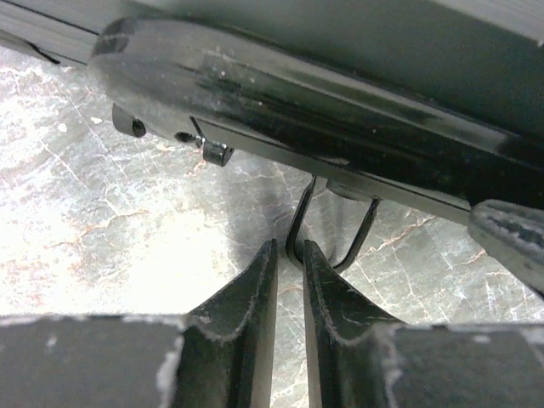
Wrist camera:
Input: Find the depth of point <458, 160>.
Output: ~6.4 cm
Input: Which of these two is further from the camera: point <142, 54>, point <489, 370>?
Output: point <142, 54>
Input: What's the range from the camera to point <199, 110>?
Output: ~7.0 cm
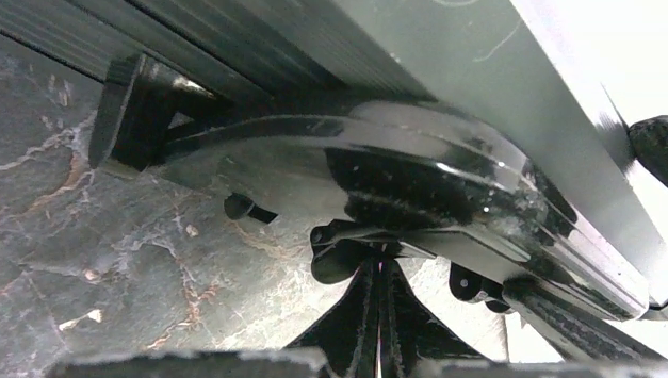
Input: Find the depth of point <436, 191>.
Output: ~5.9 cm
Input: Which of these two is further from the camera: point <420, 209>, point <91, 207>?
Output: point <91, 207>
Input: What's the range from the camera to point <414, 14>?
Output: ~5.2 cm
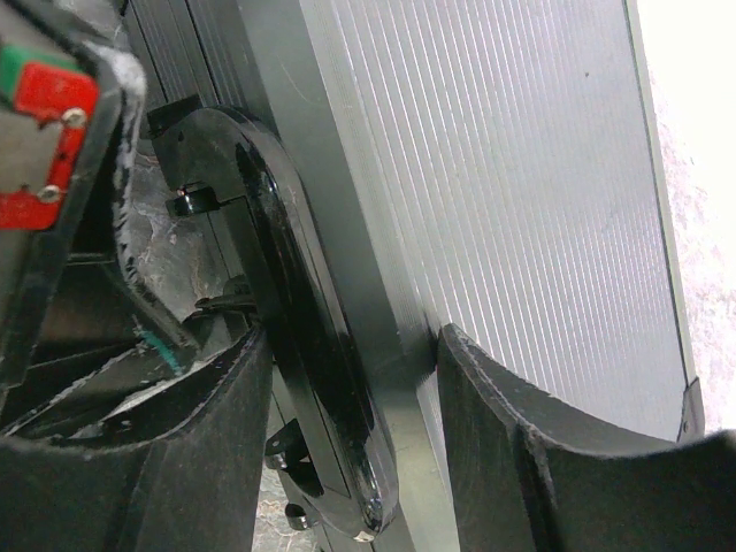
Input: Find the depth of point <439, 376>.
Output: ~10.0 cm
Input: Which of these two is further from the camera: point <328, 25>, point <715, 178>?
Output: point <715, 178>
Input: What's the range from the camera to point <331, 449>?
Output: ~13.7 cm
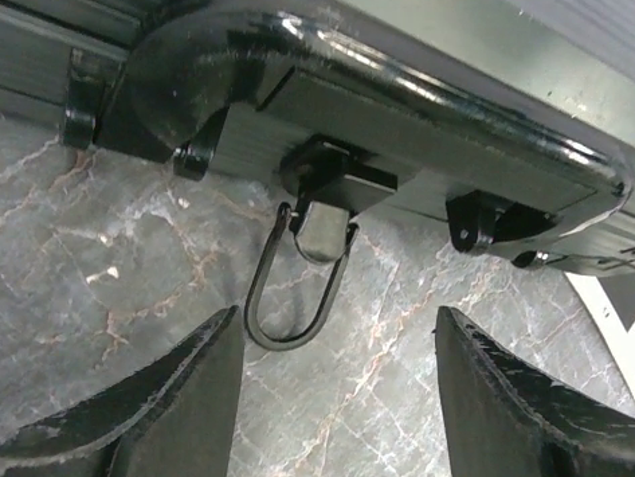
Input: Find the depth of point <518, 414>.
Output: ~8.1 cm
Input: Which of these two is further from the camera: point <482, 386>, point <590, 23>?
Output: point <590, 23>
Input: What's the range from the camera to point <461, 210>?
Output: ~18.7 cm
